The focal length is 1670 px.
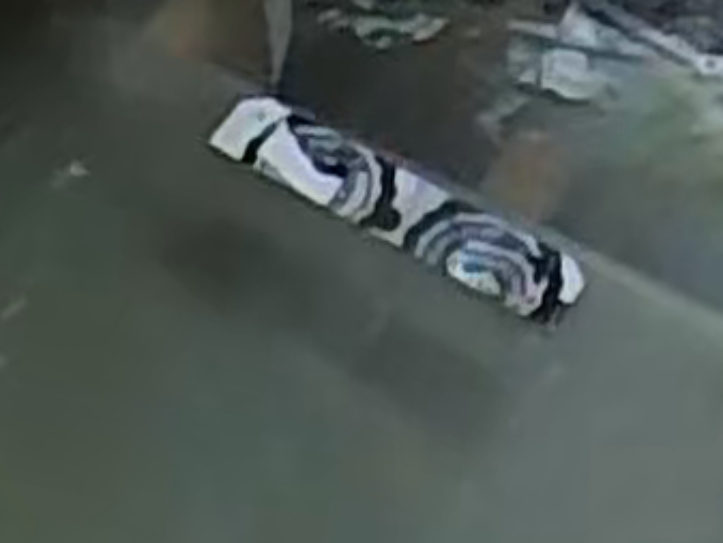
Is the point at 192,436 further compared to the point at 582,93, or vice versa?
the point at 582,93

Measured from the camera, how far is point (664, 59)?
27.45 inches

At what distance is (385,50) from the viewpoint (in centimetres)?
70.2

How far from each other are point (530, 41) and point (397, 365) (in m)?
0.157

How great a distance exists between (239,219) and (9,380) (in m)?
0.110

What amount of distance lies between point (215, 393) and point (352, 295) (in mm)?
67

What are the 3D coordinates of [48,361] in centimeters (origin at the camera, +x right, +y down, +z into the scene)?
(-11.7, 3.4, 62.2)

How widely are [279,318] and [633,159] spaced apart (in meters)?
0.160

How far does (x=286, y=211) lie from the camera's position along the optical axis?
65.8cm

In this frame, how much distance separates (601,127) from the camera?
0.683 meters

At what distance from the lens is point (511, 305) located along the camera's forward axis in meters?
0.637

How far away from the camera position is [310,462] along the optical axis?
0.620 metres

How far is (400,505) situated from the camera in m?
0.614

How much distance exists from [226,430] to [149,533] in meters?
0.049

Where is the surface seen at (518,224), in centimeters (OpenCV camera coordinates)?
(6.2, -1.9, 66.4)

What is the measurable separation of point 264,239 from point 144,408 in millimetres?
84

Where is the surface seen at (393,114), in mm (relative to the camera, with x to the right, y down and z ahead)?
(13, -65, 686)

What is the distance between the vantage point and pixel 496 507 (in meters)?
0.615

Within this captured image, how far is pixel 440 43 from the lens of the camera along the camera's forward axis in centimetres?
69.9
